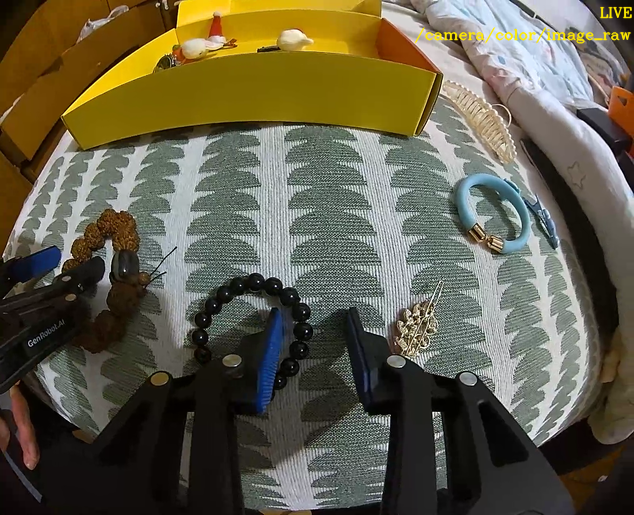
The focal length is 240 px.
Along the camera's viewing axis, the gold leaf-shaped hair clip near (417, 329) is 4.6 inches out.
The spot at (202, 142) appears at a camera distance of 6.4 inches.
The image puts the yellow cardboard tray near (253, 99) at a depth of 5.3 inches.
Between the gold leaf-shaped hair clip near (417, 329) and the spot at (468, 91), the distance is 9.5 inches.
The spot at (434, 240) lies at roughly 5.3 inches from the camera.
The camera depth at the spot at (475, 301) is 4.8 inches.
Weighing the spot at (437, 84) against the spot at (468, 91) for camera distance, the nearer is the spot at (437, 84).
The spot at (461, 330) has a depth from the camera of 4.6 inches.
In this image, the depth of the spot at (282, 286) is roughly 4.9 inches.
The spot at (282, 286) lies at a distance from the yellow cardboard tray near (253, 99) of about 4.8 inches.
